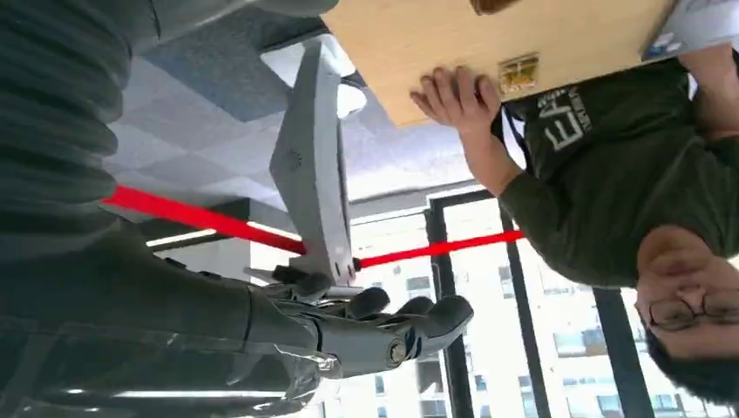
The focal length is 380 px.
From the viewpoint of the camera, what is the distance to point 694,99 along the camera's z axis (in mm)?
838

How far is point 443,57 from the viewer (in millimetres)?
528

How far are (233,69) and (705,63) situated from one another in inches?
61.71

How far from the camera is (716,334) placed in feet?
1.874

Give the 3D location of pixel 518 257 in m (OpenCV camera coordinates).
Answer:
(1.244, 0.385, 3.165)

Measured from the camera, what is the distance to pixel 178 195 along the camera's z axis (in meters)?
3.064

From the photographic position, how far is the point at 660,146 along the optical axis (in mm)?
784

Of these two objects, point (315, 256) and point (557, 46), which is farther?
point (315, 256)

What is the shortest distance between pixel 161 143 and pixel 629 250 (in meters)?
2.329

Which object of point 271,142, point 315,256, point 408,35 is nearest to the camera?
point 408,35

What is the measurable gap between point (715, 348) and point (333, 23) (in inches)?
28.58

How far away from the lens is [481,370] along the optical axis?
3.209 metres

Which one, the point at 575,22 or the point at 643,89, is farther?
the point at 643,89

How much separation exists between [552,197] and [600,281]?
0.206 metres

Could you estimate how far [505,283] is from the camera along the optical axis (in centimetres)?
322.3

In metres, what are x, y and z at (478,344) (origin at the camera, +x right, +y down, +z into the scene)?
(0.940, 1.151, 3.253)

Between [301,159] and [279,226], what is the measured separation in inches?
91.39

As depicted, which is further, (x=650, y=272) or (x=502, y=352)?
(x=502, y=352)

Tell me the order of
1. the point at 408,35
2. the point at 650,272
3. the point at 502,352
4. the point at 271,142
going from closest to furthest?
the point at 408,35 < the point at 650,272 < the point at 271,142 < the point at 502,352

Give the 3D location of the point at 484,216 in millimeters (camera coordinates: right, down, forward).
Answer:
(1031, 43, 3413)

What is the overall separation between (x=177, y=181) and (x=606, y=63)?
285.4 centimetres

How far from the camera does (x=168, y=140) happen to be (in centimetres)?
218.6

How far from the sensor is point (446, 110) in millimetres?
592
